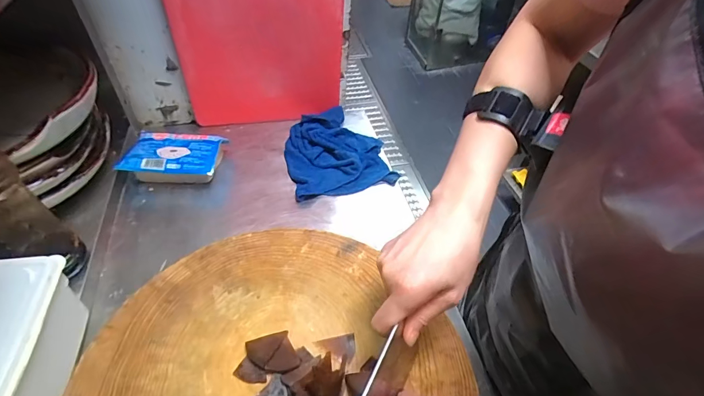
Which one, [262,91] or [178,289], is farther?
[262,91]

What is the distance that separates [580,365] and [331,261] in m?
0.256

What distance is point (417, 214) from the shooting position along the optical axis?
63.16 inches

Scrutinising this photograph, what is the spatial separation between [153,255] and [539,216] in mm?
515

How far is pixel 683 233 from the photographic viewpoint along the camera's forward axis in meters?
0.166

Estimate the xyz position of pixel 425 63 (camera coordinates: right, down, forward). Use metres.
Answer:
(0.457, -0.833, 2.323)

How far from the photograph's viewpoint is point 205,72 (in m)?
0.691

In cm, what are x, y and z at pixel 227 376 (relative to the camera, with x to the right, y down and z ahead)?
(-11.5, 16.4, 34.5)

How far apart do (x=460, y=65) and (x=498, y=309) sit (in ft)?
7.265

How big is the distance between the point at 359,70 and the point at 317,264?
6.786 feet

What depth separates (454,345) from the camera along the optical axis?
37.5cm

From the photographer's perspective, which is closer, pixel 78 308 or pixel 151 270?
pixel 78 308

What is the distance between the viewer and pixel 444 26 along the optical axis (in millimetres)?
2246

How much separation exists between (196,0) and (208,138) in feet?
0.712

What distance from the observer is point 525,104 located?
33.2 cm

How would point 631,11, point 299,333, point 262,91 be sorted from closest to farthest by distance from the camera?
point 631,11, point 299,333, point 262,91

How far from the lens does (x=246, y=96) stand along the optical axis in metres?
0.767

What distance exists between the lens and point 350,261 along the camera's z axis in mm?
440

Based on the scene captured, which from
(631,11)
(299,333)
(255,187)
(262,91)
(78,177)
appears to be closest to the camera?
(631,11)

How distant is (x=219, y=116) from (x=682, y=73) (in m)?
0.745

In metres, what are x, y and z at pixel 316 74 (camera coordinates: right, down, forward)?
(-0.074, -0.258, 0.786)

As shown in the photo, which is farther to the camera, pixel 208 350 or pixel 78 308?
pixel 78 308

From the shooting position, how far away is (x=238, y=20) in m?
0.637
